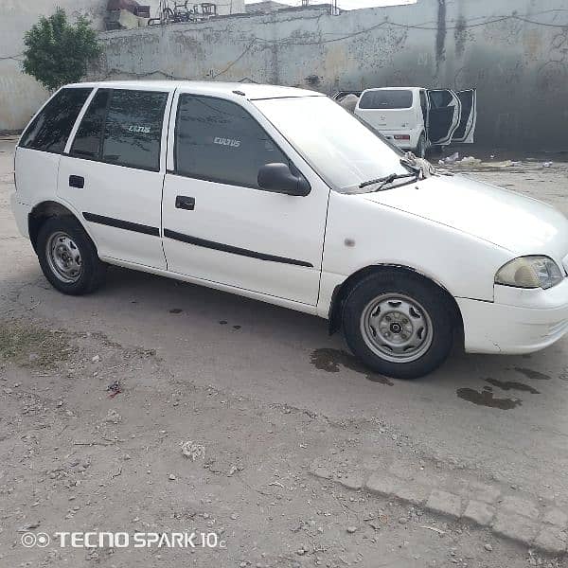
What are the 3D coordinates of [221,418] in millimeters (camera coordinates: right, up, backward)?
(-355, -762, -3213)

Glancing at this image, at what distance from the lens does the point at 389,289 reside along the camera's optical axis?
3430 mm

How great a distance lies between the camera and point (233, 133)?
3.89 metres

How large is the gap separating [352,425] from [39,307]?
3.00m

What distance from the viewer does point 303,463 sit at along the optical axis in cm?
284

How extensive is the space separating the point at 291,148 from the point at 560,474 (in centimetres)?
239

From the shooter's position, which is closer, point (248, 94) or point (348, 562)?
point (348, 562)

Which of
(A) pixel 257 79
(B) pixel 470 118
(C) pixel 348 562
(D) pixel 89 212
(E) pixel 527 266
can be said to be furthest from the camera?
(A) pixel 257 79

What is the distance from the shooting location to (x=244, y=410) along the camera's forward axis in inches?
130

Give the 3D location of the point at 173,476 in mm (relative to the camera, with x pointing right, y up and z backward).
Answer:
(-533, -930, -2748)

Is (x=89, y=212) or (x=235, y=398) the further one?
(x=89, y=212)

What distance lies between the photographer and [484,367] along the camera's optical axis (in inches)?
147

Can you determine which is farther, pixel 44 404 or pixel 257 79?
pixel 257 79

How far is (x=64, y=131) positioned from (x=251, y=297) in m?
2.19

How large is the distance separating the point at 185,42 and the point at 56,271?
62.8ft

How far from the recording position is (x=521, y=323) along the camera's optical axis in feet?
10.4

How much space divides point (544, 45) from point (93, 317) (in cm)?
1553

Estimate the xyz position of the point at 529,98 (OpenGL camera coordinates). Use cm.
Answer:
(697, 525, -1616)

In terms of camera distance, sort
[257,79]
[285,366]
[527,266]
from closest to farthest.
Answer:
[527,266] < [285,366] < [257,79]

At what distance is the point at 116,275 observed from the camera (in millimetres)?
5500

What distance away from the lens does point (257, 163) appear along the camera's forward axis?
3.75 metres

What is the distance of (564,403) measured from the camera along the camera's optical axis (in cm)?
333

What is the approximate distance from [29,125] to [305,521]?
13.6 feet
